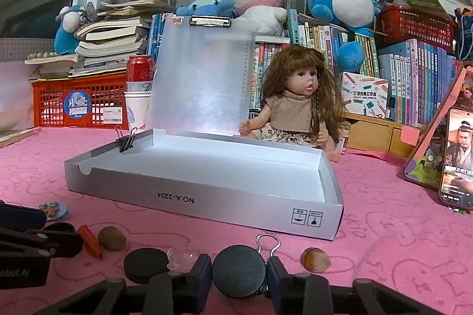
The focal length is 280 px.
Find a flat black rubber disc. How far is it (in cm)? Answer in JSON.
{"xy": [239, 271], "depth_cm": 14.9}
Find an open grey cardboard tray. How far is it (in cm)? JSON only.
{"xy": [204, 201], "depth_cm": 25.7}
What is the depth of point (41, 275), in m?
0.119
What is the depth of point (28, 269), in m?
0.110
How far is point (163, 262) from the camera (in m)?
0.188
